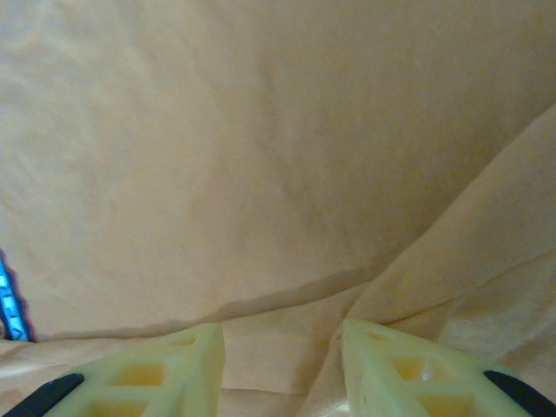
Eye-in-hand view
Question: How far back from the spot at (225, 385) is the spot at (82, 187) along the optical axis, in centimetres? Reply in plain English.
Answer: From the camera, the spot at (82, 187) is more distant than the spot at (225, 385) by 2.5 cm.

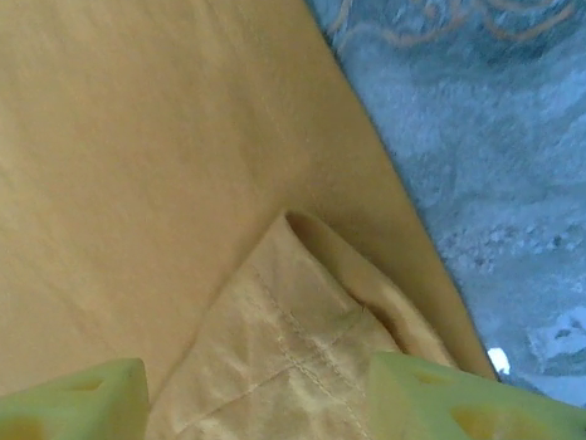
Question: How far back from the spot at (582, 278) is the spot at (196, 429) along the optical axis, in centimetres? Reply in plain English.
Answer: From the camera, the spot at (196, 429) is more distant than the spot at (582, 278) by 3.8 cm.

